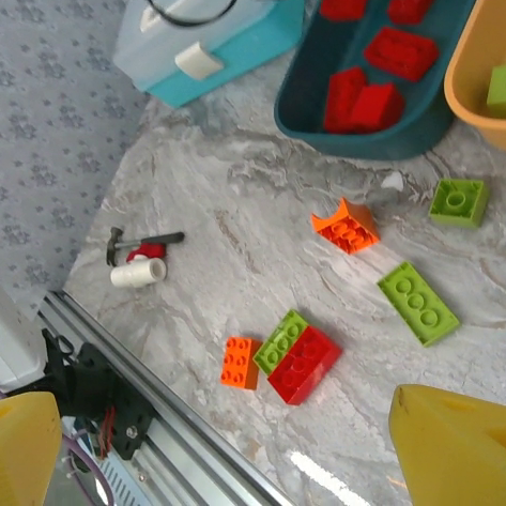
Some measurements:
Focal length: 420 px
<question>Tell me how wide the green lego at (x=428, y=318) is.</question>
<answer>29 mm wide.</answer>
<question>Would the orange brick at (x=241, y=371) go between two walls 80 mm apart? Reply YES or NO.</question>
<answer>YES</answer>
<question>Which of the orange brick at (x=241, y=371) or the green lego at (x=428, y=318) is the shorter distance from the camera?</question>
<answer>That's the green lego.</answer>
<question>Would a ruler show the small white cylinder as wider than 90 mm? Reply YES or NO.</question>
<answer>NO</answer>
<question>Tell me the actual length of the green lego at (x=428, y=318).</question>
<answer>Roughly 65 mm at its longest.</answer>
